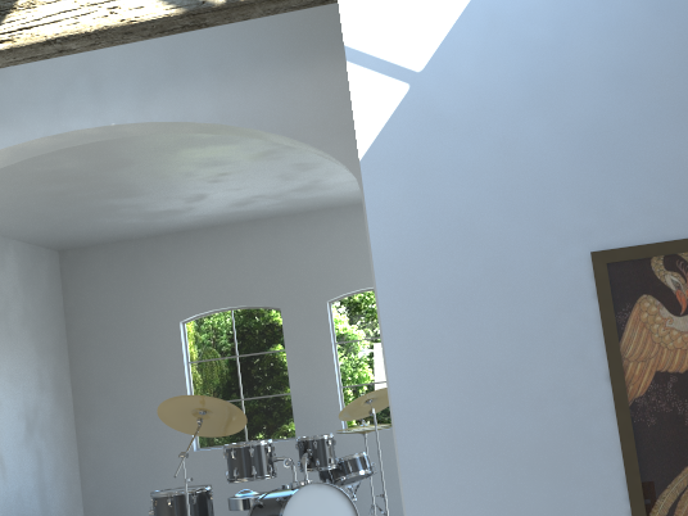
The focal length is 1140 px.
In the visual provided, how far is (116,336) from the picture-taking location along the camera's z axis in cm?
1050

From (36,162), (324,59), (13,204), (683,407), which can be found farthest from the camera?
(13,204)

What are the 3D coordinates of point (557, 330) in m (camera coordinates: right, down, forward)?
(0.65, 0.22, 3.55)

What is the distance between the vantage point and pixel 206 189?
868 cm

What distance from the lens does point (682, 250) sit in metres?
3.50

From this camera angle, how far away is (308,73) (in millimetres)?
5084

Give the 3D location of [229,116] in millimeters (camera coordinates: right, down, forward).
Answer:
(-520, -641, 5125)

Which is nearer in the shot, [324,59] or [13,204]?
[324,59]

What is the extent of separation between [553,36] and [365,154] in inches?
27.4

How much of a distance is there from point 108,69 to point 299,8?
1573 millimetres

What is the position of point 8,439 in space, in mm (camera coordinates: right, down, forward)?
(-2727, 1477, 9095)

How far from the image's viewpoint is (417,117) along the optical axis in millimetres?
3686

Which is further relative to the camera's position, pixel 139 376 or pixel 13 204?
pixel 139 376

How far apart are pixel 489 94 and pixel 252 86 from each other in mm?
1725

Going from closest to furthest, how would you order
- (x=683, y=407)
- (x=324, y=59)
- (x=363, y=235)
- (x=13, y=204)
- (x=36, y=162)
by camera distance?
(x=683, y=407)
(x=324, y=59)
(x=36, y=162)
(x=13, y=204)
(x=363, y=235)

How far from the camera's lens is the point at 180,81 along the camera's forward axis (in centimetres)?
518

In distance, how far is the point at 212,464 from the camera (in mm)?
10233

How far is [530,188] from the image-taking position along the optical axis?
142 inches

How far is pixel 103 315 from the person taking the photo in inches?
415

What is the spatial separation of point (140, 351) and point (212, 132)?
544 centimetres

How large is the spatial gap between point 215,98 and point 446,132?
177cm

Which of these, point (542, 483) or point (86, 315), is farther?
point (86, 315)

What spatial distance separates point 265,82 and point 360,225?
5.17 m
